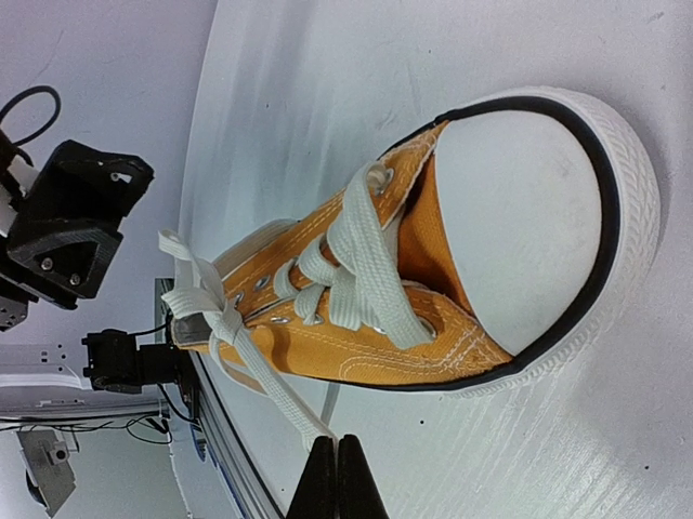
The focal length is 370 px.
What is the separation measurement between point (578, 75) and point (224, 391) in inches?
16.86

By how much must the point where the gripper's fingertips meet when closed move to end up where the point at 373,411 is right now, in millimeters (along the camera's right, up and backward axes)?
(15, -26, -86)

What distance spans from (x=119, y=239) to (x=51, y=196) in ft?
0.254

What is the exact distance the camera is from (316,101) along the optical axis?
0.226 meters

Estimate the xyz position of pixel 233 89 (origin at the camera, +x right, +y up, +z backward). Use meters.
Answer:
(-0.119, 0.193, -0.381)

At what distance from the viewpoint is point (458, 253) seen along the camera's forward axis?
0.289 ft

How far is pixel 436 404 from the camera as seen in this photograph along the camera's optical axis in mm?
145

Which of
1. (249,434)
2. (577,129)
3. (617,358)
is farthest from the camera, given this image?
(249,434)

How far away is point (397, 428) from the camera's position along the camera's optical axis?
164 mm

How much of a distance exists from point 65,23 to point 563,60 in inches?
26.65

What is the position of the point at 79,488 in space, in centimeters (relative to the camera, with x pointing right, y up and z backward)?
(-74.9, -66.0, -75.6)

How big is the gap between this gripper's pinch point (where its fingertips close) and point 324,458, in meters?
0.017

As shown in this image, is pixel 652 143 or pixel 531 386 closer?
pixel 652 143

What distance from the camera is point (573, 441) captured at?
0.095 meters

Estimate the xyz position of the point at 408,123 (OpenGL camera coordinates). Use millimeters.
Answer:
(32, 62, -159)

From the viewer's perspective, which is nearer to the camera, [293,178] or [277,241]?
[277,241]

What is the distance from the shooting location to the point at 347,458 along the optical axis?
0.257 ft

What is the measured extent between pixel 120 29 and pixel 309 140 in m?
0.500

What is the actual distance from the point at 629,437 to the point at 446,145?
102 millimetres

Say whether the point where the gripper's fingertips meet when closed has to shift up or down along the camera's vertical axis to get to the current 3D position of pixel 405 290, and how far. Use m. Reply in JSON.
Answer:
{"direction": "up", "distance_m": 0.043}

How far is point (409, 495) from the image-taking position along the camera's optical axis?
0.155 m

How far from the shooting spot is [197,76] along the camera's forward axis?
1.802 ft

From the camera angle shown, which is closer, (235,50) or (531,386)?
(531,386)

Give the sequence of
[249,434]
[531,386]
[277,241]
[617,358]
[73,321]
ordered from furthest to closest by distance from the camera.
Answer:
[73,321] > [249,434] > [277,241] > [531,386] > [617,358]

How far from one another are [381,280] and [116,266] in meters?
0.655

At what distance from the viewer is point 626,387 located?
83 mm

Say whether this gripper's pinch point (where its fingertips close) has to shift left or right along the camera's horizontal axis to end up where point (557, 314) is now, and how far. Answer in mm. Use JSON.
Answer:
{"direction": "right", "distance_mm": 46}
